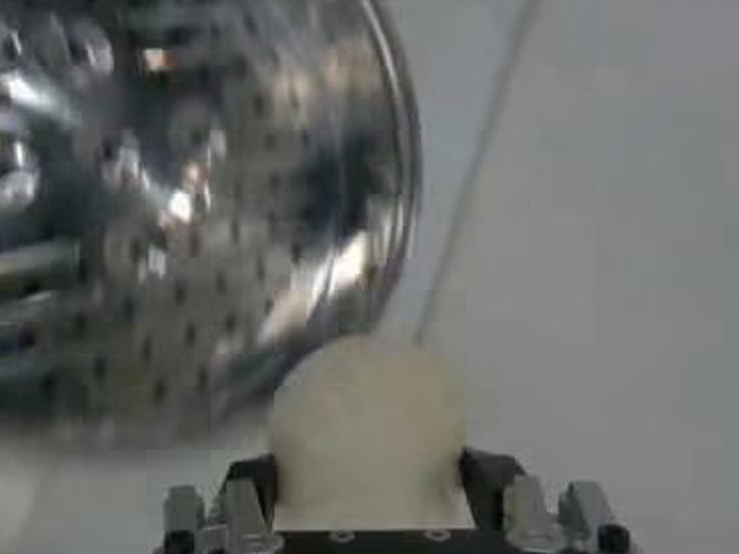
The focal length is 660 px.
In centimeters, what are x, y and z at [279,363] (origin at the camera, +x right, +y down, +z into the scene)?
(-5.0, 4.8, 36.2)

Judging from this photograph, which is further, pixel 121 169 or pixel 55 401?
pixel 121 169

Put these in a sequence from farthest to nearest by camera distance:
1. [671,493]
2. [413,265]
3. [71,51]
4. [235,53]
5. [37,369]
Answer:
[671,493]
[413,265]
[235,53]
[71,51]
[37,369]

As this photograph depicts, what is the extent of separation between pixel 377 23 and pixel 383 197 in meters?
0.092

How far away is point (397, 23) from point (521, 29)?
0.554 feet

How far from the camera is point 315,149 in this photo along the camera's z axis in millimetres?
395

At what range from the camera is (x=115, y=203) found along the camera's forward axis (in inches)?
13.24

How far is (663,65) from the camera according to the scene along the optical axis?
0.759m

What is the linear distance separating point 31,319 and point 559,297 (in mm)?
509

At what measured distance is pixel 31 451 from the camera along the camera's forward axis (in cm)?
25.3

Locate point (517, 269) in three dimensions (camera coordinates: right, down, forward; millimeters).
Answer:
(144, -7, 651)

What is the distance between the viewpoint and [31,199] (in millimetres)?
315

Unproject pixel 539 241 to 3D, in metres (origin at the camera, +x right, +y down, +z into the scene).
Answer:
(0.169, -0.035, 0.671)

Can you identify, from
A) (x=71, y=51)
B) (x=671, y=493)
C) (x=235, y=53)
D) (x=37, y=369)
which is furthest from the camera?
(x=671, y=493)

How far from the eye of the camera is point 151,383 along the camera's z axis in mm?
334

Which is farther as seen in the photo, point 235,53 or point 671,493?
point 671,493

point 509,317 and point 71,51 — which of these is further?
point 509,317

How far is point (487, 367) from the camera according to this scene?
0.615 m

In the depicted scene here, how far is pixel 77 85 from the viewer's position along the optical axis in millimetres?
334

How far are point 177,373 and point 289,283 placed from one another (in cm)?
8.2

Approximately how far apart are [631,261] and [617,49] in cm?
23.2

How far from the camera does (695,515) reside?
71.0 centimetres

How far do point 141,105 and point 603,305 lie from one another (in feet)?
1.703
